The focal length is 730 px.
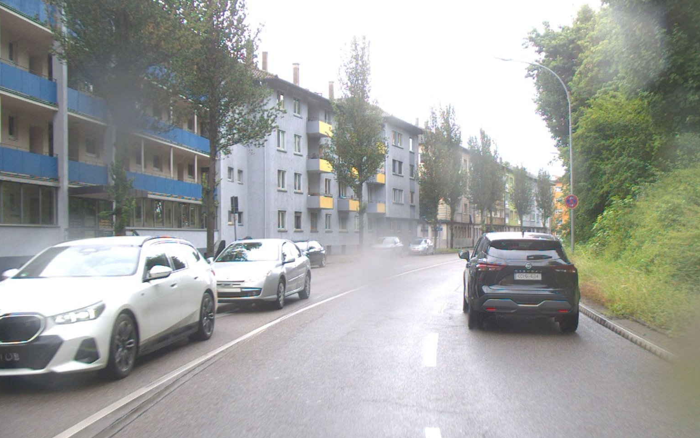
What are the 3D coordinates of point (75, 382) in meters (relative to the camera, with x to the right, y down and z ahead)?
(-2.77, 1.57, 7.48)

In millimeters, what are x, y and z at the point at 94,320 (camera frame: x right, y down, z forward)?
(-2638, 998, 7686)

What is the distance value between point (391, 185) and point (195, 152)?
3227 cm

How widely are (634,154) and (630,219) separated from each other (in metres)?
13.8

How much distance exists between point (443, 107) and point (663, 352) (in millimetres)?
70282

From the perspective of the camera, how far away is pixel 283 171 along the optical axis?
5242cm

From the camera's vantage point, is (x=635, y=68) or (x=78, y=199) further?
(x=78, y=199)

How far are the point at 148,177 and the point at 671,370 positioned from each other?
29852 mm

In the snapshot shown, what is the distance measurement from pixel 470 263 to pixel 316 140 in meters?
45.5

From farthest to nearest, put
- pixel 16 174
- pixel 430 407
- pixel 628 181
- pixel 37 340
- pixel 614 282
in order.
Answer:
pixel 628 181
pixel 16 174
pixel 614 282
pixel 37 340
pixel 430 407

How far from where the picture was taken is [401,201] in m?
74.4

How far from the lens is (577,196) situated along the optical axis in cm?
3227

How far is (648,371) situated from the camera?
8.76 meters

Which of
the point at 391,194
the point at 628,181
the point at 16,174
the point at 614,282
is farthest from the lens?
the point at 391,194

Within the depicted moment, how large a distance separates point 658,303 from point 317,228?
46.2 m

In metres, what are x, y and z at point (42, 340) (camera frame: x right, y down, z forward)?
(-3.05, 1.16, 7.39)

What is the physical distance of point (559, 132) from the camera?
6173 cm

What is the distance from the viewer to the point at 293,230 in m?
53.7

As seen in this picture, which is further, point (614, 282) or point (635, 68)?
point (635, 68)

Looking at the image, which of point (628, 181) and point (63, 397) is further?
point (628, 181)

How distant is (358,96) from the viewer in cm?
4962

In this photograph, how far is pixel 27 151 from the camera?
1101 inches

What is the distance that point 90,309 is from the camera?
25.0 feet
